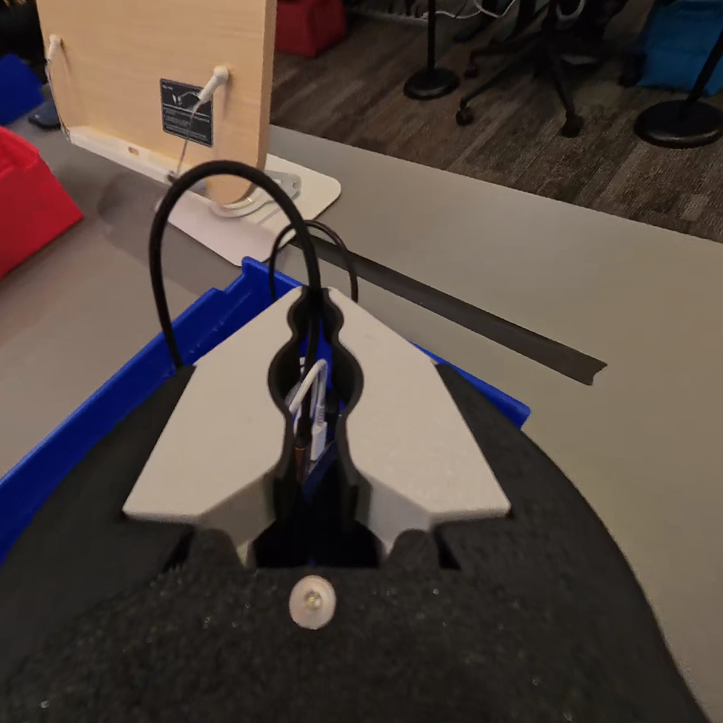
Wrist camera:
Input: From the camera's point of view, which is nearer: the wooden panel near (155, 3) or point (355, 79)?
Output: The wooden panel near (155, 3).
Input: What distance is point (339, 47) from the camera at? In centimetres, please.
Output: 214.1 centimetres.
Input: Point (662, 179) nearer to the lens than the black strip near (460, 318)? Answer yes or no.
Output: No.
Input: Distance of the wooden panel near (155, 3) relative to point (221, 377)? In centimetres, please.
Output: 34.5 centimetres.
Input: hey which is further back, point (525, 481) or the grey table near (562, 369)
Output: The grey table near (562, 369).
Input: I'd like to know the distance between the grey table near (562, 369) and the black strip near (460, 318). In centimetres, please.
Output: 8.6 centimetres.
